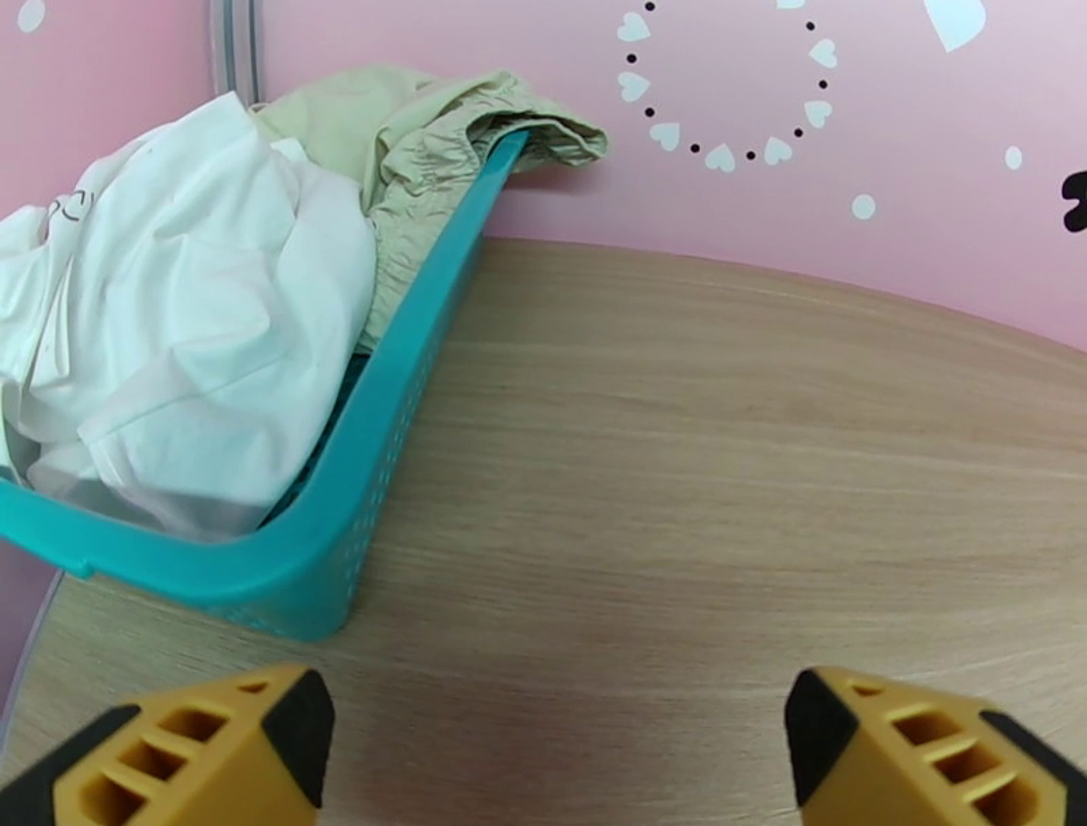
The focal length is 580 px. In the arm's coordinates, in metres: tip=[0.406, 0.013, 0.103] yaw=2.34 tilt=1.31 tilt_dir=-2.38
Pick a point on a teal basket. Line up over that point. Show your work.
Teal basket: pixel (284, 580)
Spot straight below the gripper: (541, 794)
Gap right in the image ≈ -0.053 m
Gap up in the image ≈ 0.016 m
Image right, in the arm's axes = (cos(yaw), sin(yaw)) = (cos(2.34), sin(2.34)) = (-0.696, 0.718)
Image up, in the arm's axes = (-sin(yaw), cos(yaw)) = (-0.718, -0.696)
Move = gap right × image right + gap up × image up = -0.053 × (-0.696, 0.718) + 0.016 × (-0.718, -0.696) = (0.025, -0.049) m
Target = tip + move = (0.406, 0.013) + (0.025, -0.049) = (0.431, -0.036) m
Distance to move = √(0.025² + (-0.049)²) = 0.055 m
Lined up to begin with (within 0.02 m)? 0.055 ≥ 0.02, so no
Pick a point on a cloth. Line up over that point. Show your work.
Cloth: pixel (413, 136)
Spot straight below the gripper: (541, 794)
Gap right in the image ≈ -0.081 m
Gap up in the image ≈ 0.280 m
Image right, in the arm's axes = (cos(yaw), sin(yaw)) = (cos(2.34), sin(2.34)) = (-0.696, 0.718)
Image up, in the arm's axes = (-sin(yaw), cos(yaw)) = (-0.718, -0.696)
Move = gap right × image right + gap up × image up = -0.081 × (-0.696, 0.718) + 0.280 × (-0.718, -0.696) = (-0.145, -0.253) m
Target = tip + move = (0.406, 0.013) + (-0.145, -0.253) = (0.261, -0.240) m
Distance to move = √((-0.145)² + (-0.253)²) = 0.292 m
Lined up to begin with (within 0.02 m)? 0.292 ≥ 0.02, so no
